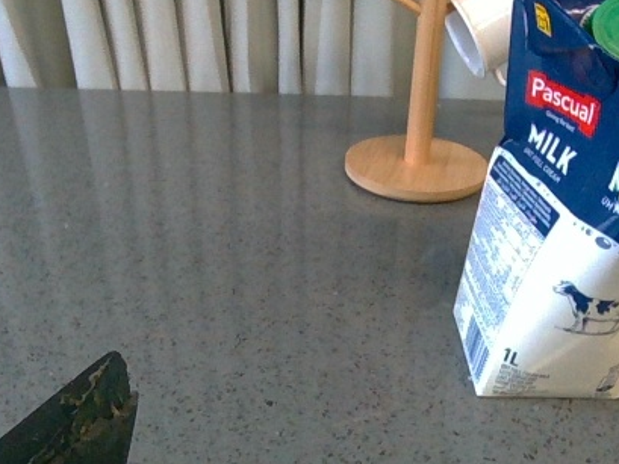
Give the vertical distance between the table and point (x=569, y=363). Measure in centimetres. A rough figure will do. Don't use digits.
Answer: three centimetres
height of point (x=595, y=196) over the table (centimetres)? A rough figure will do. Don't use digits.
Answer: twelve centimetres
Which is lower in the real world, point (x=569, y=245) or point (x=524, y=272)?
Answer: point (x=524, y=272)
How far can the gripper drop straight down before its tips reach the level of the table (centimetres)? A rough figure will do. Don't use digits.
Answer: fifteen centimetres
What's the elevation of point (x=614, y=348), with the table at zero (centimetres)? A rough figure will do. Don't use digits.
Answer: four centimetres
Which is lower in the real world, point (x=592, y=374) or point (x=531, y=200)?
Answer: point (x=592, y=374)
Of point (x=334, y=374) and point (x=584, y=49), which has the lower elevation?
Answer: point (x=334, y=374)
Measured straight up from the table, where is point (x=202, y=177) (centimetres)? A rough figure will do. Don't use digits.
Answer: zero centimetres
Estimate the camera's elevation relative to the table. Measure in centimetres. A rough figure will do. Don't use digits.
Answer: twenty-two centimetres
